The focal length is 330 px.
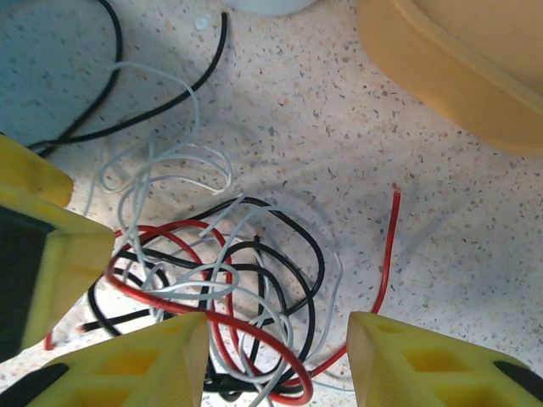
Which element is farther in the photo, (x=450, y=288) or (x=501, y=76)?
(x=450, y=288)

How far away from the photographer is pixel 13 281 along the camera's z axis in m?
0.077

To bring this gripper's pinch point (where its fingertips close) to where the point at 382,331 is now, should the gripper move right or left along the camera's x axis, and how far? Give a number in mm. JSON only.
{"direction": "right", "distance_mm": 24}

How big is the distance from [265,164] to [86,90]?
10.7 centimetres

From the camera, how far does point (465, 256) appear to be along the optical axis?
0.602 ft

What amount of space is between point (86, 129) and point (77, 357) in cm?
14.9

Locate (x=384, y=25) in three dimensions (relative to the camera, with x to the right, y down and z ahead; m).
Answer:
(0.048, -0.077, 0.140)

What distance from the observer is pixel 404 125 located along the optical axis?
18.4cm

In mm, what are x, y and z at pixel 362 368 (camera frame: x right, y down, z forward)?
(21, 39, 79)

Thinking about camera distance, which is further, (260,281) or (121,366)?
(260,281)

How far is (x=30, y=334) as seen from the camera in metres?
0.086

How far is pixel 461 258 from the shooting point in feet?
0.602

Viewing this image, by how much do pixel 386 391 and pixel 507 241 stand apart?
163 millimetres

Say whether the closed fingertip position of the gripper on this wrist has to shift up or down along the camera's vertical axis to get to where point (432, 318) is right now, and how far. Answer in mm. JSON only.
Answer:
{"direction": "down", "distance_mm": 27}

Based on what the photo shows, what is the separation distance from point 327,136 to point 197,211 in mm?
82

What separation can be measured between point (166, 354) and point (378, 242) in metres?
0.140

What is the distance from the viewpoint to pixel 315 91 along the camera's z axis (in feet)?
0.603

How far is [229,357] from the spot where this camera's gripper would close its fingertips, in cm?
9.6

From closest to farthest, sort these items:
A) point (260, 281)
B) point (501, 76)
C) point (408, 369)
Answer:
1. point (408, 369)
2. point (501, 76)
3. point (260, 281)

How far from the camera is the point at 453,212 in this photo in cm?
18.4

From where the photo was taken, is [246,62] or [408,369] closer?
[408,369]

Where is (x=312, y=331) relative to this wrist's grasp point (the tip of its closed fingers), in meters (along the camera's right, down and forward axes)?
(0.020, 0.031, 0.083)

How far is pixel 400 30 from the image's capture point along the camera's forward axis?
0.131 m

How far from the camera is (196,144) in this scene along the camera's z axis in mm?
182

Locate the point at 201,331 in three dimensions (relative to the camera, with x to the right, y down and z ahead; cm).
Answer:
(-1.9, 3.3, 8.7)

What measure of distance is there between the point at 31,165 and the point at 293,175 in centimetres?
12.2

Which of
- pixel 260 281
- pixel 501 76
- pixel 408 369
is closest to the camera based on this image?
pixel 408 369
